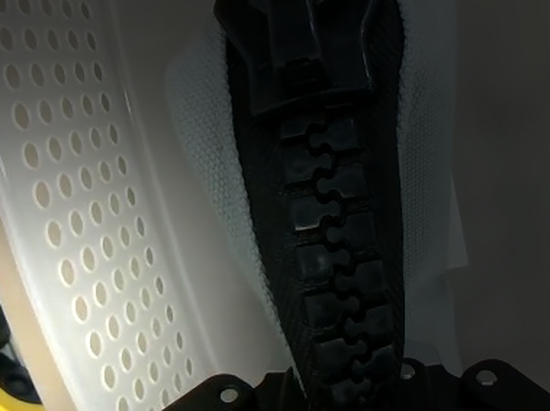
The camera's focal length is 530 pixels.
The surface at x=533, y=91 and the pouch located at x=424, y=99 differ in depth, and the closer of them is the pouch located at x=424, y=99.
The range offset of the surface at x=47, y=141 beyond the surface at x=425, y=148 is 57 millimetres.
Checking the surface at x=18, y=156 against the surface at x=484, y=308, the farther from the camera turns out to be the surface at x=484, y=308.
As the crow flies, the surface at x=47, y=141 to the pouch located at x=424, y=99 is 117 millimetres.
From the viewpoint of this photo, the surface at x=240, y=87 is 88 millimetres away.
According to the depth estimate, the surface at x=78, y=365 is 149 millimetres from the camera.
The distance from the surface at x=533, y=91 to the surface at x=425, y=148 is 100 millimetres.
